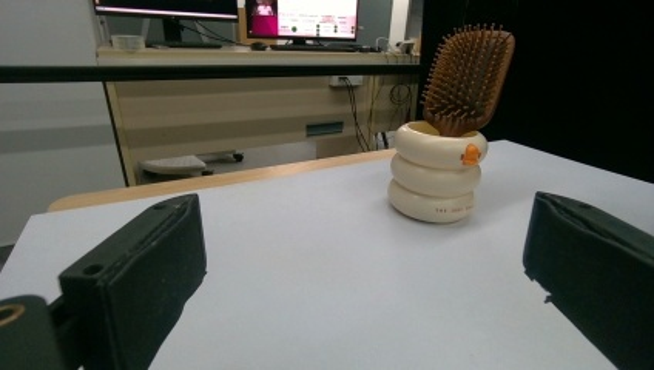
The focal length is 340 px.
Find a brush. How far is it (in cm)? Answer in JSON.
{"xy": [471, 63], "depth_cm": 37.3}
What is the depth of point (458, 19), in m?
1.330
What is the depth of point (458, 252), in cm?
32.9
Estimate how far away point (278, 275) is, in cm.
28.9
